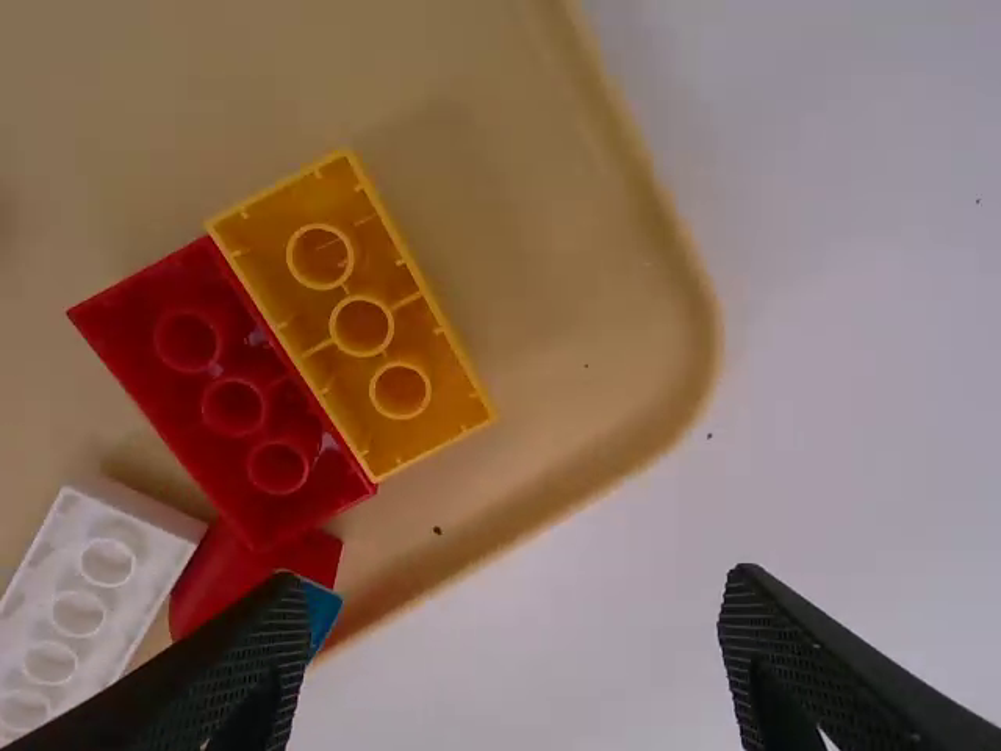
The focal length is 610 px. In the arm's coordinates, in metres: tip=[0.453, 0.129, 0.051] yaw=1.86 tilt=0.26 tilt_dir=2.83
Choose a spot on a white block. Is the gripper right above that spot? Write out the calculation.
White block: at (110, 551)
Where the gripper would land: (475, 447)
Offset right in the picture ≈ -0.091 m
Offset up in the picture ≈ -0.018 m
Picture right, in the arm's axes = (cos(yaw), sin(yaw)) = (cos(1.86), sin(1.86)) = (-0.285, 0.958)
Picture up, in the arm's axes = (-sin(yaw), cos(yaw)) = (-0.958, -0.285)
Move = offset right · picture right + offset up · picture up = -0.091 · (-0.285, 0.958) + (-0.018) · (-0.958, -0.285) = (0.043, -0.082) m
Target = tip + move = (0.453, 0.129) + (0.043, -0.082) = (0.496, 0.047) m
Distance to move = √(0.043² + (-0.082)²) = 0.093 m
Lined up (within 0.02 m)? 0.093 ≥ 0.02, so no
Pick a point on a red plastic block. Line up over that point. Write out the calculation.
Red plastic block: at (172, 329)
Where the gripper would land: (475, 447)
Offset right in the picture ≈ -0.064 m
Offset up in the picture ≈ 0.037 m
Picture right, in the arm's axes = (cos(yaw), sin(yaw)) = (cos(1.86), sin(1.86)) = (-0.285, 0.958)
Picture up, in the arm's axes = (-sin(yaw), cos(yaw)) = (-0.958, -0.285)
Move = offset right · picture right + offset up · picture up = -0.064 · (-0.285, 0.958) + 0.037 · (-0.958, -0.285) = (-0.017, -0.072) m
Target = tip + move = (0.453, 0.129) + (-0.017, -0.072) = (0.436, 0.057) m
Distance to move = √((-0.017)² + (-0.072)²) = 0.074 m
Lined up to begin with (within 0.02 m)? 0.074 ≥ 0.02, so no
